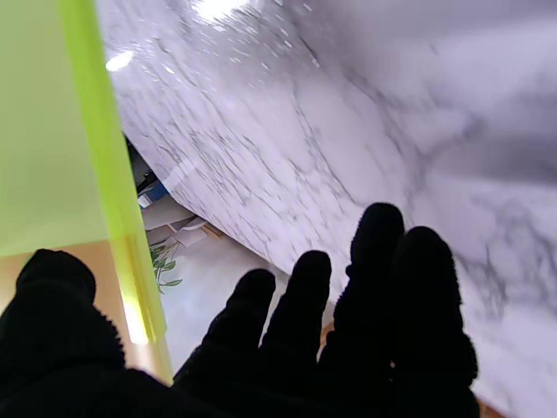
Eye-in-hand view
Estimate how far the point at x=423, y=139 lies from the point at x=317, y=154 in the physical scene. Tell me briefly.
=> About 3.8 inches, straight-line.
Estimate how far the point at x=223, y=108 lies from the point at x=473, y=95 in the physical scene. Tell me briefly.
=> About 9.5 inches, straight-line.
Estimate how far the point at x=304, y=35 lies from the point at x=200, y=311 in the physical scene. Tell me briefly.
=> About 23.4 inches, straight-line.
Which is closest to the camera between the point at x=223, y=108 and the point at x=473, y=95? Answer in a sentence.
=> The point at x=473, y=95 is closest.
what is distance of the point at x=200, y=311 to the camera
Tell me briefly.
=> About 26.0 inches.
How far back from the lens is the point at x=506, y=153? Tell me briefly.
=> About 6.2 inches.
Depth of the point at x=423, y=139 from the viewer? Tell me briefly.
=> Somewhere near 7.3 inches.
Checking: how far is the point at x=317, y=154 from my camera right now? Tell me briefly.
=> About 10.6 inches from the camera.
